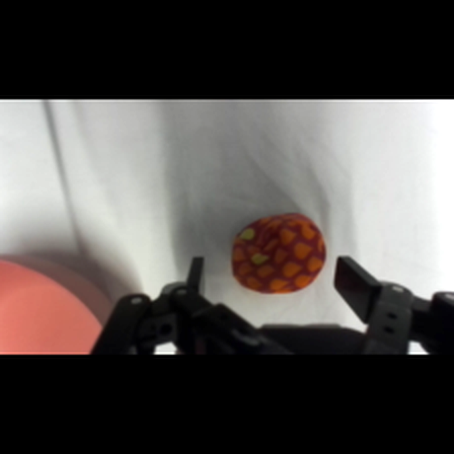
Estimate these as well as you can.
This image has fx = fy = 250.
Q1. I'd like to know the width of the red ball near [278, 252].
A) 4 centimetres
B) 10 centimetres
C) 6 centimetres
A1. C)

